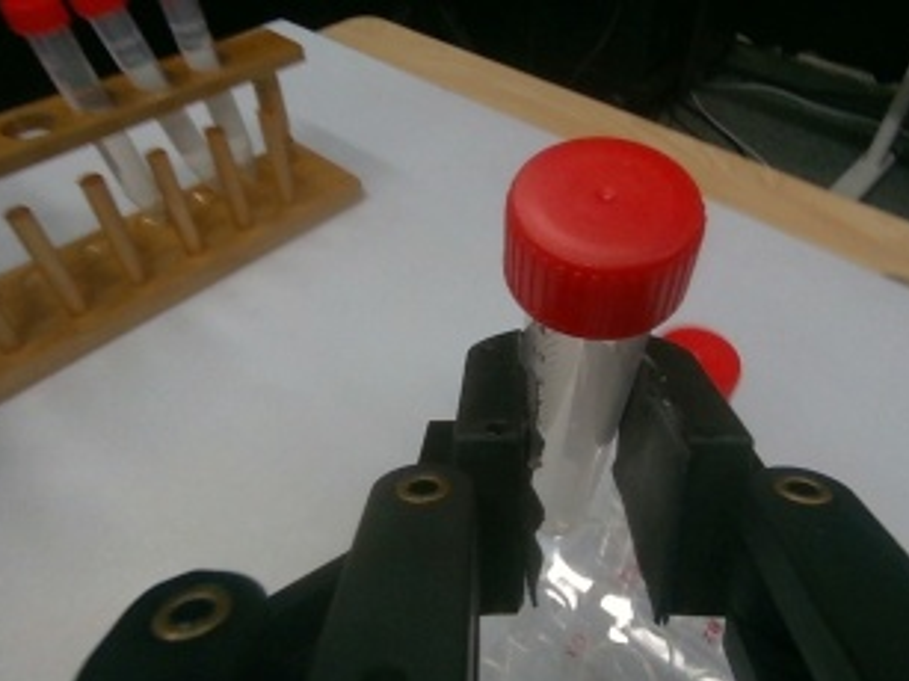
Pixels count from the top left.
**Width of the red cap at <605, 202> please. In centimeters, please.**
1.6 cm.

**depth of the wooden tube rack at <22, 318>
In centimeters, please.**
30.0 cm.

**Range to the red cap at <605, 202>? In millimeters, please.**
55 mm.

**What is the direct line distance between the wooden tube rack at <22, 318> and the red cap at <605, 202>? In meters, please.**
0.341 m.

